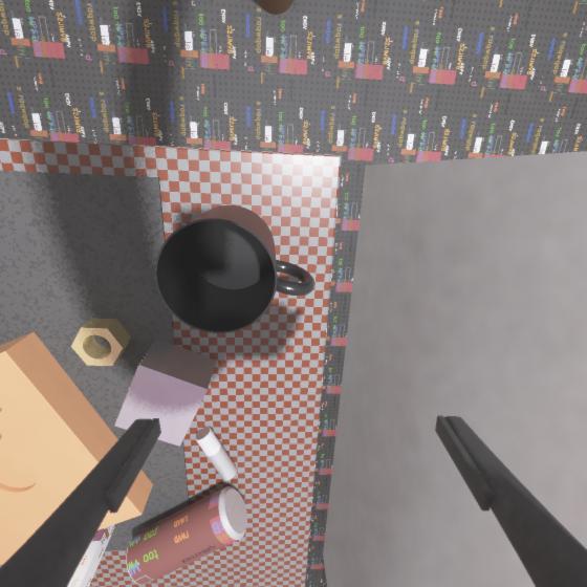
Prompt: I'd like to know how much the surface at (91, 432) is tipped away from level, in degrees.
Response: 90

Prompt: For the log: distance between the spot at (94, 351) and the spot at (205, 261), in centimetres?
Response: 13.6

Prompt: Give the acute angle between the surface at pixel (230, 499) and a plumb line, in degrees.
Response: 1

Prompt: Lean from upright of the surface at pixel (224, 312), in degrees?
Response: 0

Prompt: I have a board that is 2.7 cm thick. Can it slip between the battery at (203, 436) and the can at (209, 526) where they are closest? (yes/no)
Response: No.

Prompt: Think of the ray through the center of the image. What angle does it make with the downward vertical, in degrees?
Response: 21

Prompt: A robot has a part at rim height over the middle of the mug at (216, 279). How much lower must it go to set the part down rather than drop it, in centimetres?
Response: 8.6

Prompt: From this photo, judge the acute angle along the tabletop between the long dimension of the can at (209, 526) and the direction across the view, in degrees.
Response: 31

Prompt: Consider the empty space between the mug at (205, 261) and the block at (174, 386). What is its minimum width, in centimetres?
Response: 7.3

